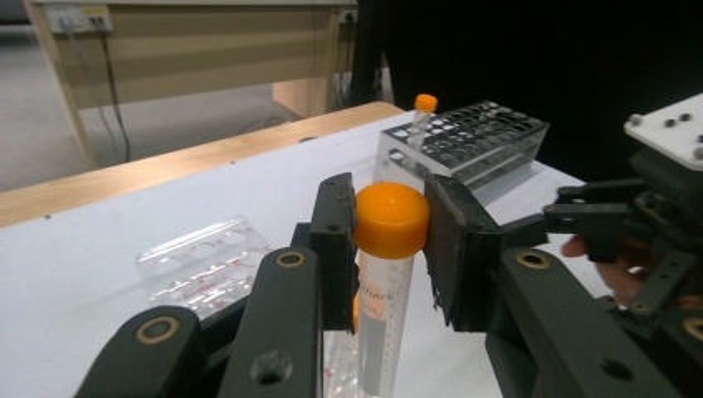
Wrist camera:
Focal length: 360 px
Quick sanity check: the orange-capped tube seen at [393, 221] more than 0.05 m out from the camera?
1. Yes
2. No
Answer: 1
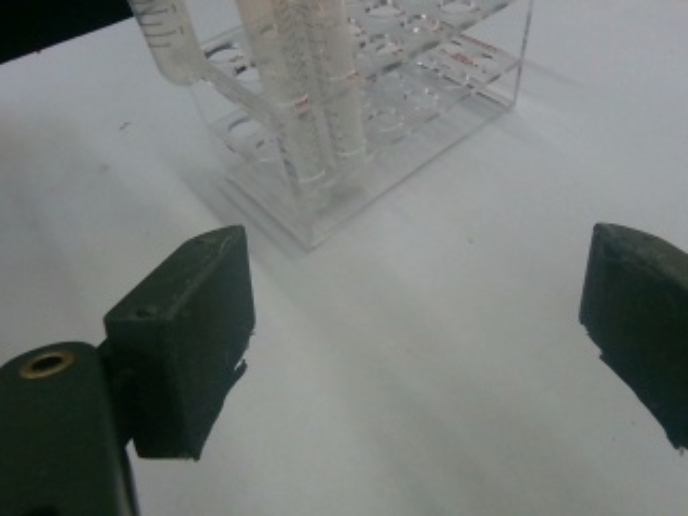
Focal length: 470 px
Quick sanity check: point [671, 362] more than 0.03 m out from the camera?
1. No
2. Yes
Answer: 2
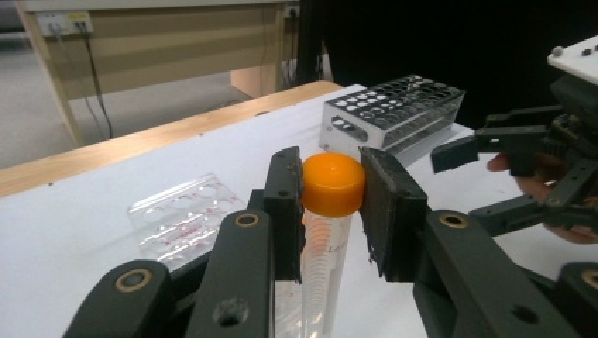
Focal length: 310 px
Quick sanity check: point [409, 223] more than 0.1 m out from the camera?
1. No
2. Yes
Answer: 1
